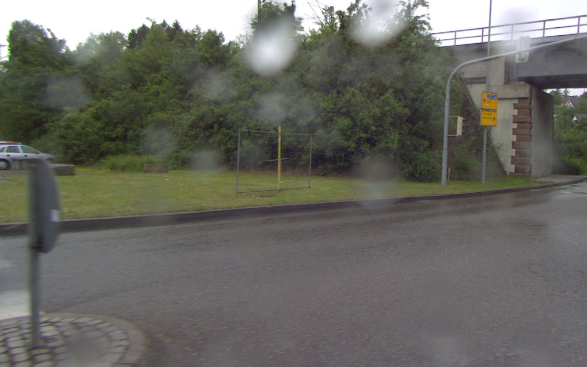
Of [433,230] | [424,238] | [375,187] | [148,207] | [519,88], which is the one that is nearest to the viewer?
[424,238]

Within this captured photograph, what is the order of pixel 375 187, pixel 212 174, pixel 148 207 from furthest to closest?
pixel 212 174 → pixel 375 187 → pixel 148 207

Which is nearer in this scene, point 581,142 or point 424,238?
point 424,238

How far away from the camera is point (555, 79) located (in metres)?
30.6

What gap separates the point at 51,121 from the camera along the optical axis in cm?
2946

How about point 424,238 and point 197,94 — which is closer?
point 424,238

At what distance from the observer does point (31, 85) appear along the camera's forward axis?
33.9m

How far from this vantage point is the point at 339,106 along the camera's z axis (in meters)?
21.4

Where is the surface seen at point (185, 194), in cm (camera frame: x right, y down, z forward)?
(-300, 29, 1245)

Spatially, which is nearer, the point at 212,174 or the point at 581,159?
the point at 212,174

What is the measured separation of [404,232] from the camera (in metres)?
8.65

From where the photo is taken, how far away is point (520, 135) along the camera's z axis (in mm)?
27708

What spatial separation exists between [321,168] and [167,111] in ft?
40.2

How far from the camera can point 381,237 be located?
8.06 metres

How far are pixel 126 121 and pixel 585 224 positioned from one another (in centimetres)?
2648

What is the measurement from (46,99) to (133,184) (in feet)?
75.0

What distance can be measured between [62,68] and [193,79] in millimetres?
10914

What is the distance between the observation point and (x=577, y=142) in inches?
1494

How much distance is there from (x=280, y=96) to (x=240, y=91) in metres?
2.35

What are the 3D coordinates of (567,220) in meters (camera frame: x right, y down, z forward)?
(7.01, 0.91, 10.58)

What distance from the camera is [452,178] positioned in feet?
77.5

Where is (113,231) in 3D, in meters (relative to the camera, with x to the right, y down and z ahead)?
(-3.40, 0.87, 8.59)

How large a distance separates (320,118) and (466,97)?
13768mm
